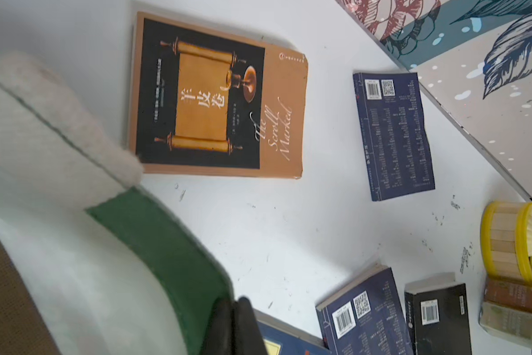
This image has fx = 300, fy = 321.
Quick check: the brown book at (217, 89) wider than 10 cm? yes
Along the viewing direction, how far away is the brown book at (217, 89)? 32.8 cm
